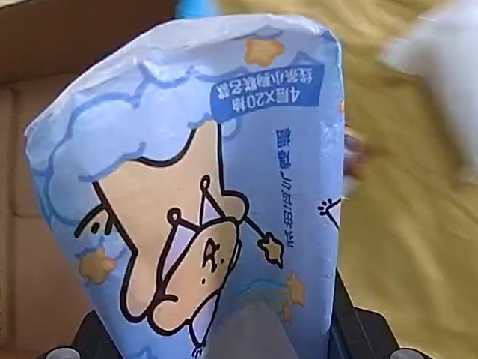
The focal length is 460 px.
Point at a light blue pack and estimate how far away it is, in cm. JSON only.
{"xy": [188, 163], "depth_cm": 8.9}
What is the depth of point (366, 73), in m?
0.304
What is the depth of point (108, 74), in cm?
8.2
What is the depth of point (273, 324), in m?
0.100
